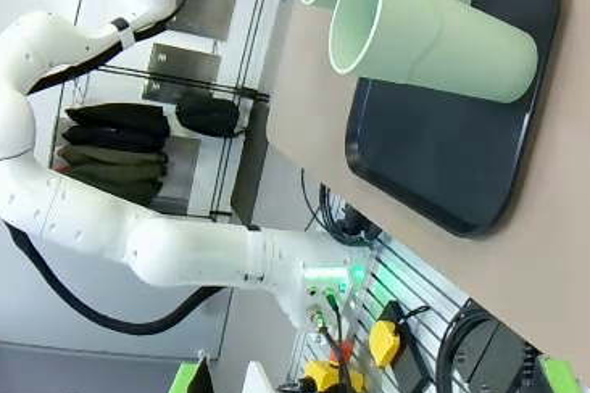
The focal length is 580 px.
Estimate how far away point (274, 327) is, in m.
3.628
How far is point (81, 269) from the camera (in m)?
3.910
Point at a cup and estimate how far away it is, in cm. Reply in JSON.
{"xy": [400, 31], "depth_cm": 39.8}
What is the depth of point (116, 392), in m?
4.889
